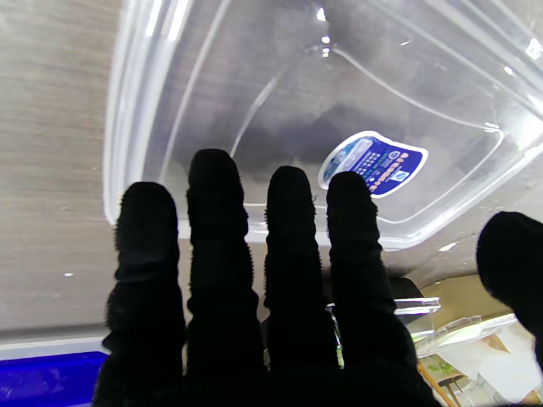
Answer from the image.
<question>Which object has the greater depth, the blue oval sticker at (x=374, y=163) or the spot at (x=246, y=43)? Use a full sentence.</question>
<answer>Of the blue oval sticker at (x=374, y=163) and the spot at (x=246, y=43), the one farther from the camera is the blue oval sticker at (x=374, y=163).</answer>
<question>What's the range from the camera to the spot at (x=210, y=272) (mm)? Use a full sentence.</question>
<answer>From the lens, the spot at (x=210, y=272) is about 98 millimeters away.</answer>
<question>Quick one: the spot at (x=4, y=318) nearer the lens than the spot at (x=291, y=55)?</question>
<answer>No.</answer>
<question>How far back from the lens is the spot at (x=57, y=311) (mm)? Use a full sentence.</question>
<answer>The z-distance from the camera to the spot at (x=57, y=311) is 193 millimeters.</answer>
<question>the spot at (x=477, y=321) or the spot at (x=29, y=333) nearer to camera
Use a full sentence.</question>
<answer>The nearer to the camera, of the spot at (x=477, y=321) and the spot at (x=29, y=333), is the spot at (x=29, y=333).</answer>
